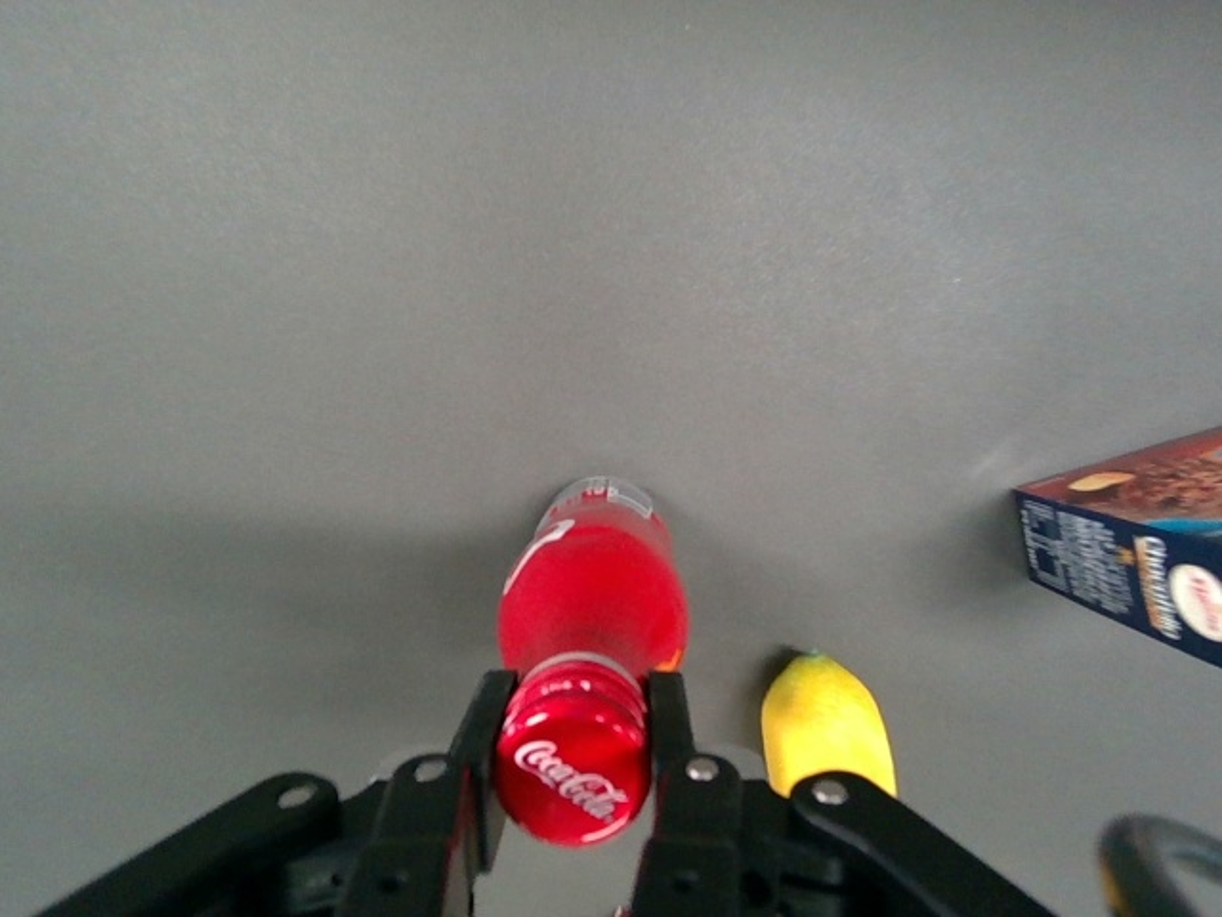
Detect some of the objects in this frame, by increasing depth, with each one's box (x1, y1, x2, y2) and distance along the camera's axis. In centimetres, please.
dark blue snack box: [1014, 428, 1222, 667]; 24.9 cm
yellow lemon: [762, 651, 897, 797]; 29.3 cm

